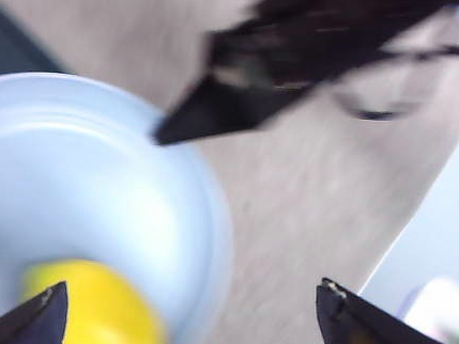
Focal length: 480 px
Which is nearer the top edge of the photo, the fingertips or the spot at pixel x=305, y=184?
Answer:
the spot at pixel x=305, y=184
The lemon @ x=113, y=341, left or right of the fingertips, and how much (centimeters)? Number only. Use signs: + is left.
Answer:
+4.3
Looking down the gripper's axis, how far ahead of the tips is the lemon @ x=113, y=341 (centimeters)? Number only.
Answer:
10.4
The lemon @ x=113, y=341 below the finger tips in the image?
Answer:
yes
